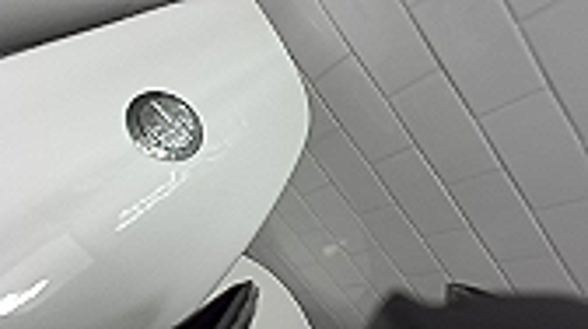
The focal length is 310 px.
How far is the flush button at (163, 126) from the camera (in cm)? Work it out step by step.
Physical size ≈ 5.4 cm
Endpoints: (127, 126), (201, 126)
Size in the image = 201 − 127 = 74 px
Depth = focal length × physical size ÷ size in the image = 310 × 5.4 ÷ 74 = 22.6 cm
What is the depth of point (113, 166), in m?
0.202
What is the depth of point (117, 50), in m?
0.235
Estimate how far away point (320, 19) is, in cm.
39.7
